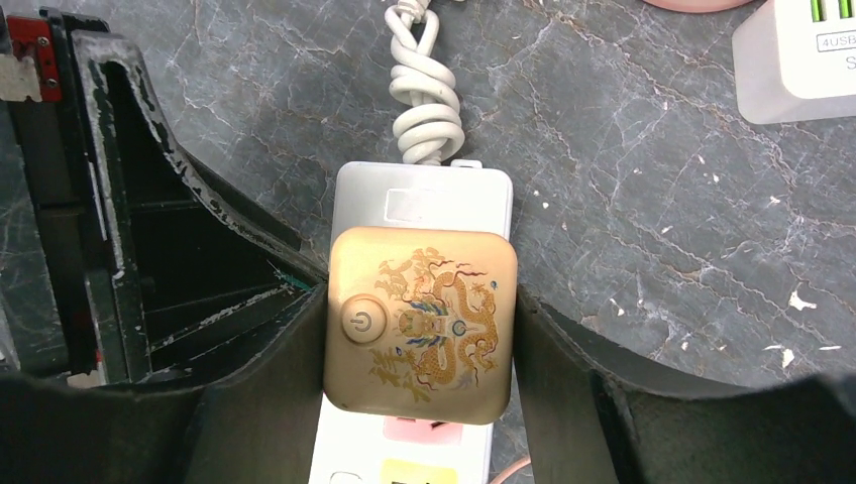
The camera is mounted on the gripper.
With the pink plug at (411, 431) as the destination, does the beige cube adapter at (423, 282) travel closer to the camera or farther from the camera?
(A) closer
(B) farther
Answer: (B)
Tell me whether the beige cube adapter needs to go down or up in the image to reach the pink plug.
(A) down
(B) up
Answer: (A)
